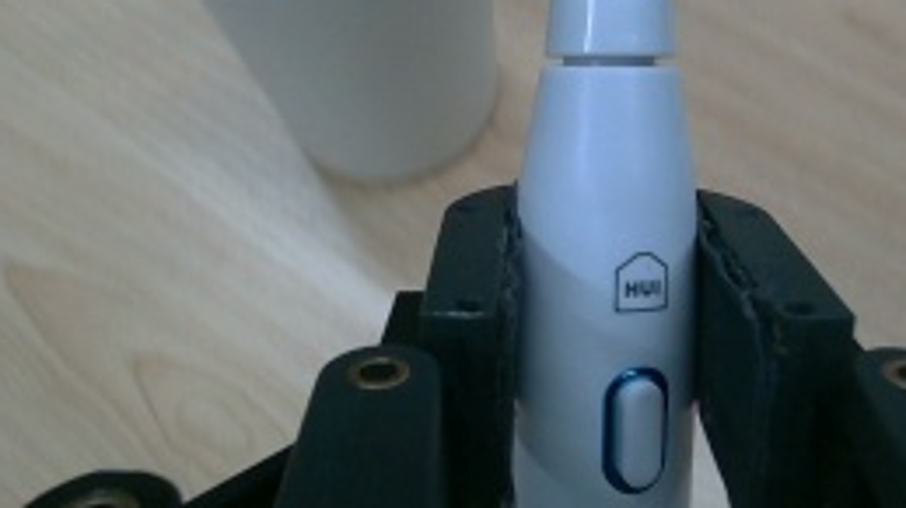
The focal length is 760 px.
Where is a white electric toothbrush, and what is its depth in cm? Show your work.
Pixel: (603, 411)
Endpoints: (519, 201), (693, 205)
Size in the image = sqrt((693 - 519)^2 + (205 - 201)^2) = 174 px
Real size ≈ 2.0 cm
Distance from the camera = focal length * real size / size in the image = 760 * 2.0 / 174 = 8.7 cm
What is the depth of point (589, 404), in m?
0.087
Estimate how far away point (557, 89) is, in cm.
8.8
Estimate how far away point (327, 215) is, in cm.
23.6
